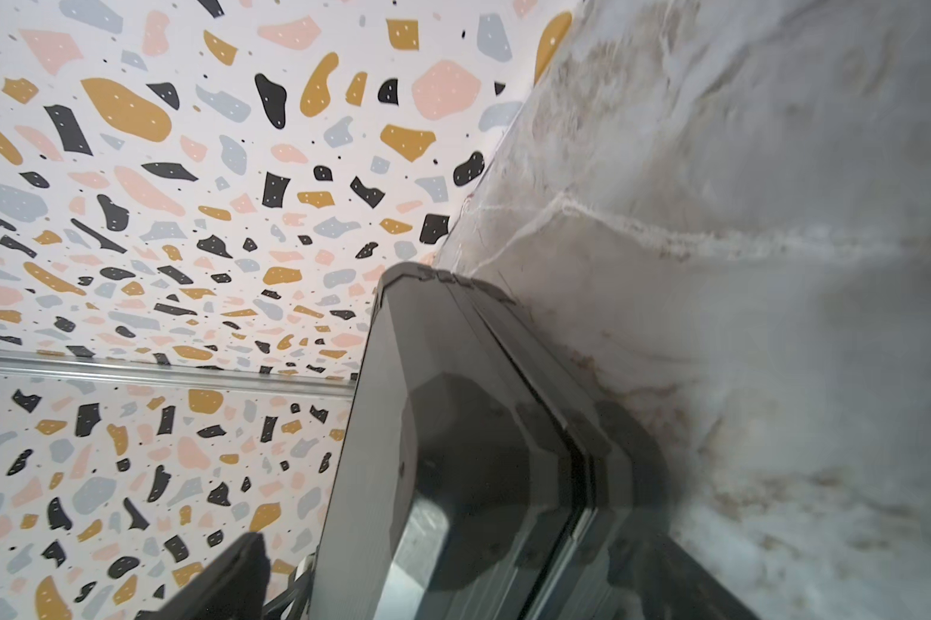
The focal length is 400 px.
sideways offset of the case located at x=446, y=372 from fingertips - 0.4cm to the left
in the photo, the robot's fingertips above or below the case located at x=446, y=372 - below
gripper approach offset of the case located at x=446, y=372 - 7.3cm
